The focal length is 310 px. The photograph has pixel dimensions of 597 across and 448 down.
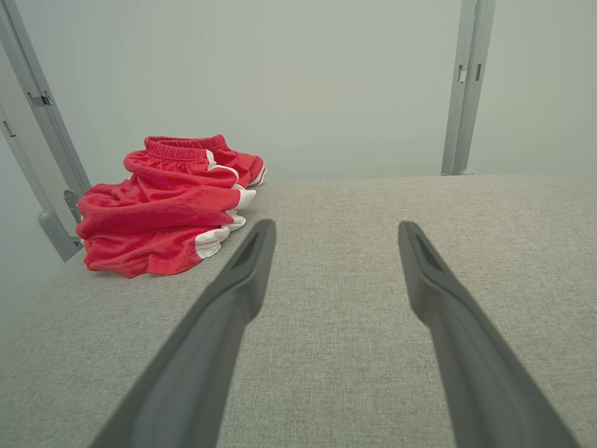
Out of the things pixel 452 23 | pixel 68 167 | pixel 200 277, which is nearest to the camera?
pixel 200 277

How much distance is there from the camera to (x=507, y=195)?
0.37 m

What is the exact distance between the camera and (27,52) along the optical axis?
28.13 inches

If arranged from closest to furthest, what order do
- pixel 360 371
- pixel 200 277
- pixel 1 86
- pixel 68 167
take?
pixel 360 371 → pixel 200 277 → pixel 1 86 → pixel 68 167

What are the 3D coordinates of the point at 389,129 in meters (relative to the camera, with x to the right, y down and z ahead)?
(0.227, -0.234, 0.720)

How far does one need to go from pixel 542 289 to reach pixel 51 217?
956 mm

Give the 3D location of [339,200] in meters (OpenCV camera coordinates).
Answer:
(0.059, -0.034, 0.414)

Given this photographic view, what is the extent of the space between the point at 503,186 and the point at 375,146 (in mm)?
382

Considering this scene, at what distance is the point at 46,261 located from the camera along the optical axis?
2.547 ft

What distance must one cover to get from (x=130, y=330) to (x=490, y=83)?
813 millimetres

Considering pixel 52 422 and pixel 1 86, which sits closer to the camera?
pixel 52 422

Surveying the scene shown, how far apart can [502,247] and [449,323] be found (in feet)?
0.89

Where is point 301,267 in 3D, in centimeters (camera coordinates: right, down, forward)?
(0.5, 4.2, 30.2)

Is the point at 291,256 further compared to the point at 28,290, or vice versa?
the point at 28,290

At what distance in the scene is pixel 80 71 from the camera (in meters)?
0.73

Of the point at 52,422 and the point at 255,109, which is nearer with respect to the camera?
the point at 52,422

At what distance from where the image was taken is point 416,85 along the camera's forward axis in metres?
0.66

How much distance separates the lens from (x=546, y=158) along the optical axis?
2.345 ft

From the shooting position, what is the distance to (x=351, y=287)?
270 mm

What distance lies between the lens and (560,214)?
31.8cm

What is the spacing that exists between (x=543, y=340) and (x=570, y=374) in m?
0.03

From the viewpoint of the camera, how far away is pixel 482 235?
0.30 metres

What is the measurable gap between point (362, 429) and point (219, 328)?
159 mm
